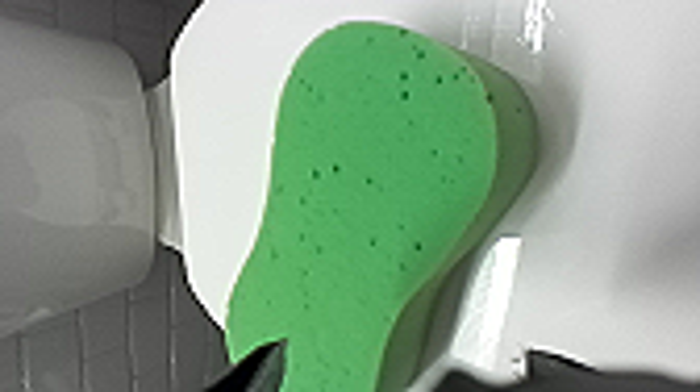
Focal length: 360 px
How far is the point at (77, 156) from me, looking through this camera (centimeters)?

About 36.2 centimeters from the camera.

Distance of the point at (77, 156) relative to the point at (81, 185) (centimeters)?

I'd say 3.0 centimeters.

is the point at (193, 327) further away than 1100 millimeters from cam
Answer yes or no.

No

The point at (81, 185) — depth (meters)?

Looks like 0.370 meters.

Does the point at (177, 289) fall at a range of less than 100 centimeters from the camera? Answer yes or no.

Yes

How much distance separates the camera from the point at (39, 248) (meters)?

The depth is 0.364 meters.

